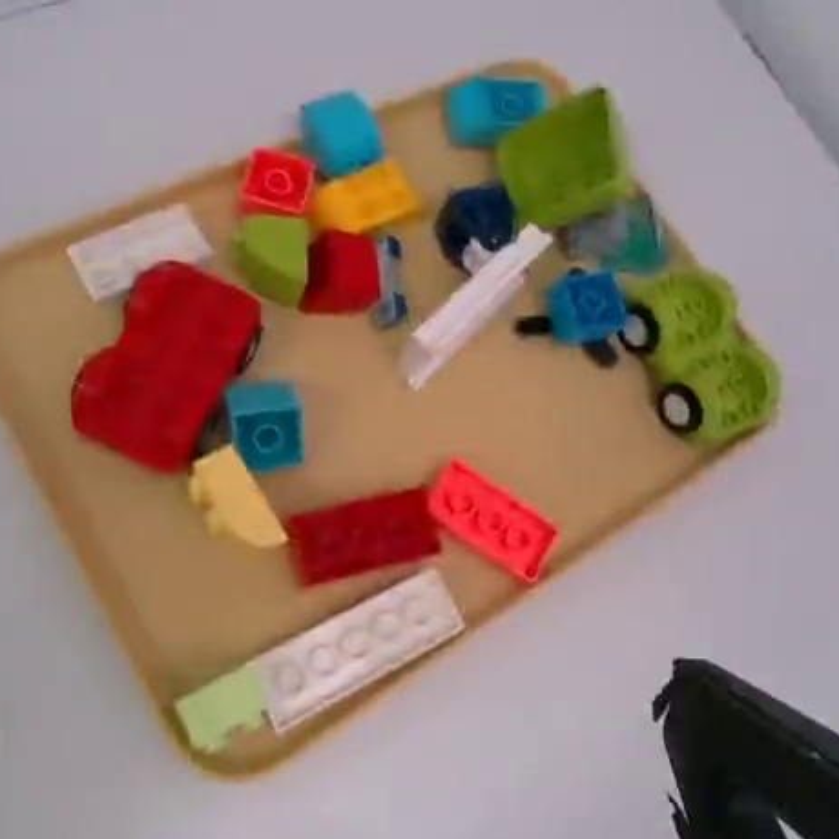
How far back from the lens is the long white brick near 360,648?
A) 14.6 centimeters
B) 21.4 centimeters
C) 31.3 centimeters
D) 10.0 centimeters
C)
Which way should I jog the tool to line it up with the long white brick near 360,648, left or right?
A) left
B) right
B)
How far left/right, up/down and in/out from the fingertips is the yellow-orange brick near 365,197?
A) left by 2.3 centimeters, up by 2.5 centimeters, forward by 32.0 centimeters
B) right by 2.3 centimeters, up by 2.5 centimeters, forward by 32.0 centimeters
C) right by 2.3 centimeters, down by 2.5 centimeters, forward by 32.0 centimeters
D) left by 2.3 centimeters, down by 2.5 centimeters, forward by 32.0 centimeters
B)
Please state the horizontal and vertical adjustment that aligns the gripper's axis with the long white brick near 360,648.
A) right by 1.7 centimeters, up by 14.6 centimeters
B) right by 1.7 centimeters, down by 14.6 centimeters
B)
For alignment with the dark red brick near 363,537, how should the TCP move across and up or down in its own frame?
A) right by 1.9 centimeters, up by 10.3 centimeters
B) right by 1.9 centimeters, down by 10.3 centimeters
B)
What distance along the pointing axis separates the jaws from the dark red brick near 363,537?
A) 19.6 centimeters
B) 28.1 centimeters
A)
